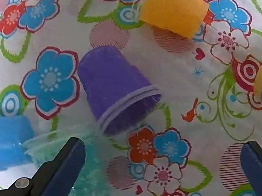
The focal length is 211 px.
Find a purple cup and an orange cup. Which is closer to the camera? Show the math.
Purple cup: at (122, 93), depth ≈ 16.8 cm
Orange cup: at (173, 8), depth ≈ 22.8 cm
Comparison: 16.8 < 22.8
Closer: purple cup
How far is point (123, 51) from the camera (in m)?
0.260
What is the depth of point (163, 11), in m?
0.230
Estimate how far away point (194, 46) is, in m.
0.272
